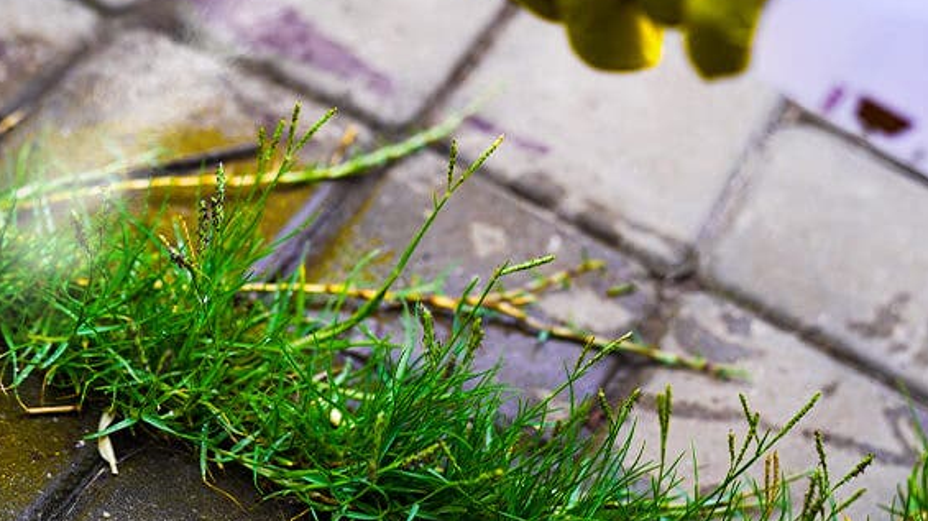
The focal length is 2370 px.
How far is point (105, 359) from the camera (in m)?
0.906
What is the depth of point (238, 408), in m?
0.903
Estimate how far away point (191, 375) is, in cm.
89.4
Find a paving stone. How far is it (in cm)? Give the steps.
Position in the image: (168, 124)
Endpoints: (43, 97), (329, 156)
Size in pixels = √((329 - 43)² + (156 - 97)²) = 292 px
True size ≈ 13.0 cm
Depth = focal length × true size / size in pixels = 2370 × 13.0 / 292 = 105.5 cm
